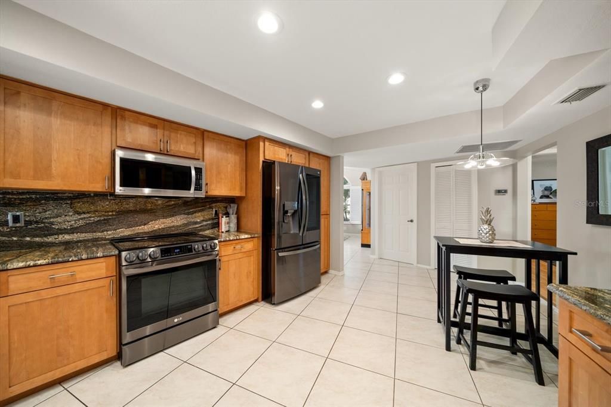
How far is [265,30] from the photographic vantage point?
154 cm

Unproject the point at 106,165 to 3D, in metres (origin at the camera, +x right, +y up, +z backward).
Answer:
(-1.75, 0.34, -1.98)

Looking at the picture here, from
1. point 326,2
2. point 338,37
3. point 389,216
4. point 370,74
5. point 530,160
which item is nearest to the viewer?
point 326,2

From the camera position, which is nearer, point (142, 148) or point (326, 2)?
point (326, 2)

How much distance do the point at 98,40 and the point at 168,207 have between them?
162 cm

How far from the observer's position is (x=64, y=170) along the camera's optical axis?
1785 millimetres

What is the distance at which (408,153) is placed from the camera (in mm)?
3914

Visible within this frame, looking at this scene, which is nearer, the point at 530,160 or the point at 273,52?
the point at 273,52

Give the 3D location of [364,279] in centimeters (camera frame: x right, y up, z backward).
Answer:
(105, -134, -396)

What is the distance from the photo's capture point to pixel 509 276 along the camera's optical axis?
2.21m

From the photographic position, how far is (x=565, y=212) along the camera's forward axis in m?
2.59

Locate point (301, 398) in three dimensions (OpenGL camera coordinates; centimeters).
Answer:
(-3, -131, -151)

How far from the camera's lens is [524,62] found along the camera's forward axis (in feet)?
4.96

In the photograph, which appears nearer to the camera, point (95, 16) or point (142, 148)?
point (95, 16)

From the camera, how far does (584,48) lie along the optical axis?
131cm

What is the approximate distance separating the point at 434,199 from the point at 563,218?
1.95 m

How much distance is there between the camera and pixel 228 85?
2248 mm

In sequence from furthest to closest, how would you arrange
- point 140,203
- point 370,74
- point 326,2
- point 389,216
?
point 389,216 → point 140,203 → point 370,74 → point 326,2

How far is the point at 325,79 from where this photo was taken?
2180mm

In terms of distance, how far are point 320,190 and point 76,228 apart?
285cm

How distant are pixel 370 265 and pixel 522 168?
10.2 ft

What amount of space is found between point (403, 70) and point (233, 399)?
2.89 metres

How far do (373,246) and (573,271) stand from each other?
3337 mm
